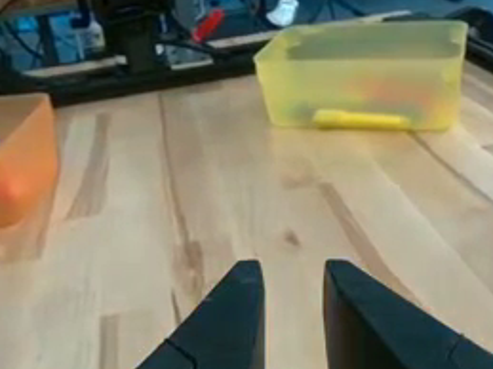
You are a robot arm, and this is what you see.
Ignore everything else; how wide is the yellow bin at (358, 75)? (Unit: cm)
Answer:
17.7
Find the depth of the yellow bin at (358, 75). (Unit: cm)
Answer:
54.1
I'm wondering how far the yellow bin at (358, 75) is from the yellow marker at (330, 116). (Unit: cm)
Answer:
4.7
